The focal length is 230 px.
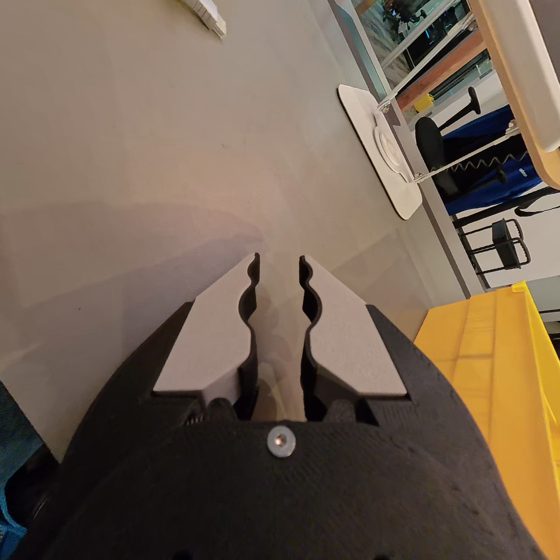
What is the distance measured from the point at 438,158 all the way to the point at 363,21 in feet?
12.332

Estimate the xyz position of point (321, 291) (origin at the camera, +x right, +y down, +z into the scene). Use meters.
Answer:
(0.018, 0.005, 0.101)

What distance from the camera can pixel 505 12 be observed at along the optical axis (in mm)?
242

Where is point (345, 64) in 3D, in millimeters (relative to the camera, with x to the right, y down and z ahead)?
(111, -369, 401)

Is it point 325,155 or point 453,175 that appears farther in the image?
point 453,175

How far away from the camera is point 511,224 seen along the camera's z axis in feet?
11.054

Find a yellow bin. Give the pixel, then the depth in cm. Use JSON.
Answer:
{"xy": [497, 379], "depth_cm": 16.7}

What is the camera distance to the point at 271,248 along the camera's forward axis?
0.576 ft

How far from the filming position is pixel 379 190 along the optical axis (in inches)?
13.55

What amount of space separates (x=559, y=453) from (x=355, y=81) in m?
0.597

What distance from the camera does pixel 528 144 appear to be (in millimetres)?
278

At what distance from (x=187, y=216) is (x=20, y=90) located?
8.4 cm

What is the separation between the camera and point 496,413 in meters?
0.145

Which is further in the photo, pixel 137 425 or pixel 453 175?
pixel 453 175

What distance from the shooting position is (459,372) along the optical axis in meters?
0.193

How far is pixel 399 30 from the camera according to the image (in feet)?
16.068

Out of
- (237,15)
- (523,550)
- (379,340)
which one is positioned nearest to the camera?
(523,550)

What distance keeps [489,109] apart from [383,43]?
237.8 centimetres
